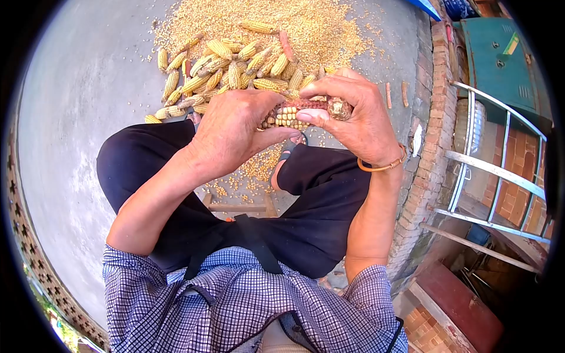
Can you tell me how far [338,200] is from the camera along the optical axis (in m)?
0.333

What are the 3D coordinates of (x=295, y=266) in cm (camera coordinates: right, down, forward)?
(2.7, 19.8, 35.6)

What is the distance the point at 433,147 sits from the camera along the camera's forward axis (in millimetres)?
796

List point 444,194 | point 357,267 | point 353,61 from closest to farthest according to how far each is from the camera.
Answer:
point 357,267
point 353,61
point 444,194

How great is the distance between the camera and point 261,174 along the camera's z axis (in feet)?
2.414

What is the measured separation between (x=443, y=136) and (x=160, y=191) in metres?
1.309

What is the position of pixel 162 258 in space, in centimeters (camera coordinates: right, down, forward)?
(-26.2, 18.2, 30.0)

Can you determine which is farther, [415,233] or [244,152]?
[415,233]

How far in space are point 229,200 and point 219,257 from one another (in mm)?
447

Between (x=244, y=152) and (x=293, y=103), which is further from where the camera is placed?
(x=293, y=103)

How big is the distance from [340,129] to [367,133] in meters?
0.030

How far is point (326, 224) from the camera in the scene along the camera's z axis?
1.146ft

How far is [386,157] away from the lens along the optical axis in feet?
0.596

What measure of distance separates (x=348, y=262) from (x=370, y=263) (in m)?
0.052

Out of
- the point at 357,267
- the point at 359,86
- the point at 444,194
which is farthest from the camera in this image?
the point at 444,194

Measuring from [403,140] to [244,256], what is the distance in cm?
96.7

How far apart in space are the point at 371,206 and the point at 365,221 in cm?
3.4

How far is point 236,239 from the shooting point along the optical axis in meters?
0.354

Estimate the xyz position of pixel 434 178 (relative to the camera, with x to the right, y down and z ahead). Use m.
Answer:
(0.941, 0.023, 0.836)

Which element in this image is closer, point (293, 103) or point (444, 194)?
point (293, 103)

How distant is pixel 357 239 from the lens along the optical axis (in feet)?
0.936

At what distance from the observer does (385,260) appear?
11.03 inches

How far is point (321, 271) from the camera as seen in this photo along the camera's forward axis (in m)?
0.368
